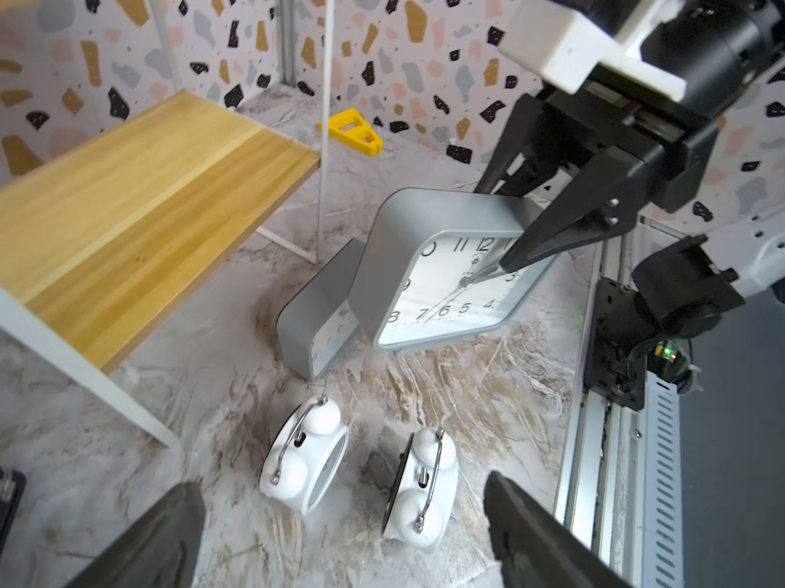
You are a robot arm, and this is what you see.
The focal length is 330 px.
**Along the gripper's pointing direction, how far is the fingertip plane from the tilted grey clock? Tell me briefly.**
Approx. 155 millimeters.

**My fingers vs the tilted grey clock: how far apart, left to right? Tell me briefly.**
My estimate is 69 millimeters right.

